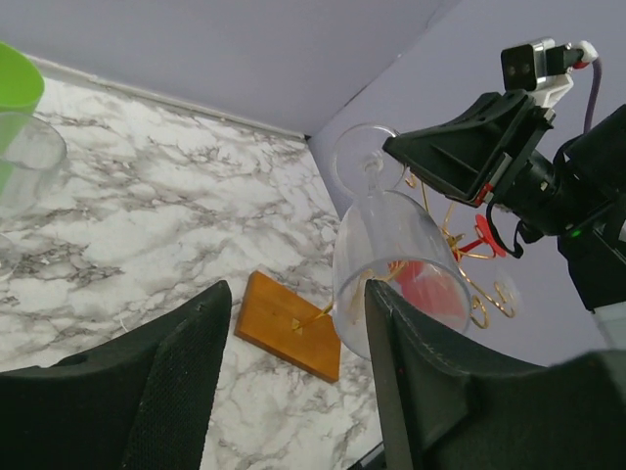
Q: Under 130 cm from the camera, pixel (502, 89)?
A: Yes
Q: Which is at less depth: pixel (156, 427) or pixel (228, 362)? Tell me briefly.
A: Closer: pixel (156, 427)
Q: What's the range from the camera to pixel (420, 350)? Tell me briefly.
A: Looks like 7.9 cm.
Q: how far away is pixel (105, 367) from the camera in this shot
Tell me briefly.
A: That's 6.6 cm.
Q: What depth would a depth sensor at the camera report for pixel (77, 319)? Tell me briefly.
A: About 44.8 cm from the camera.
